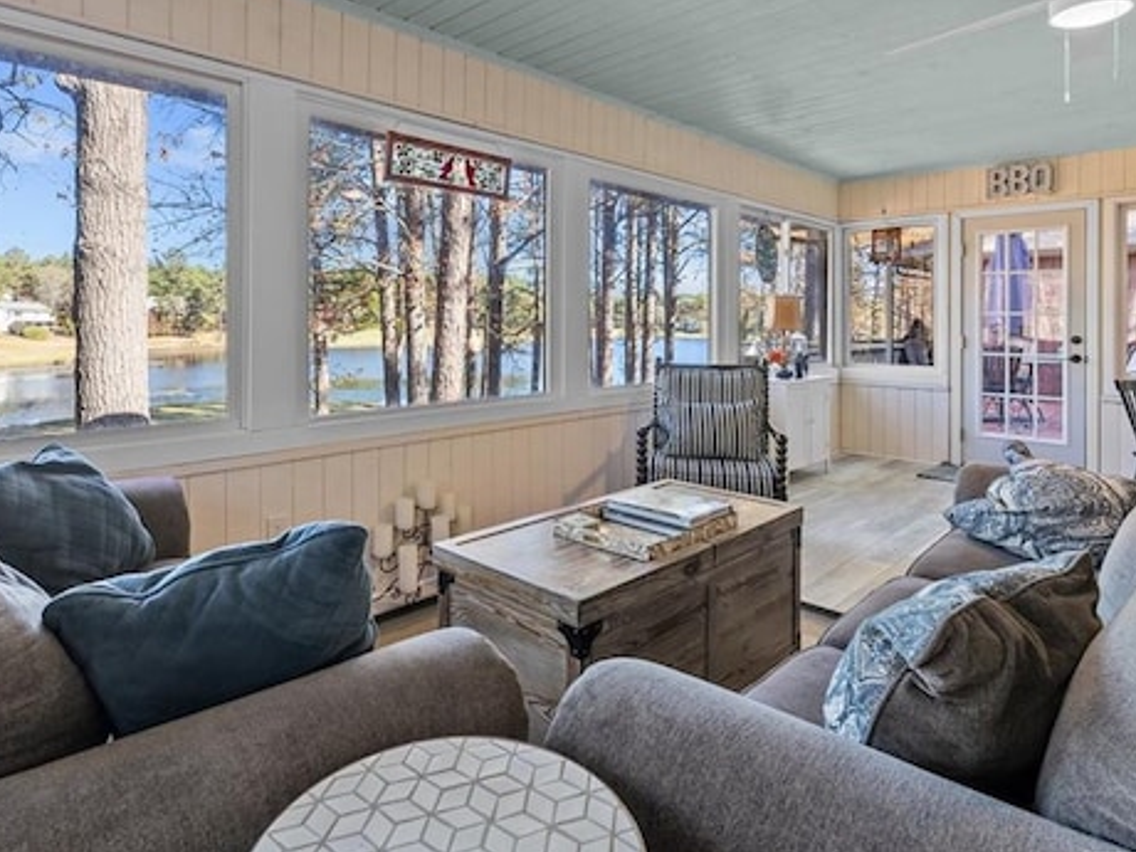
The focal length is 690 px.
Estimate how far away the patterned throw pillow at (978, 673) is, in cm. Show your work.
Edge pixels: (1086, 550), (981, 791)
Actual size ≈ 31.8 cm
Size in pixels = √((1086 - 981)² + (791 - 550)²) = 263 px
Depth = focal length × actual size / size in pixels = 690 × 31.8 / 263 = 83.4 cm
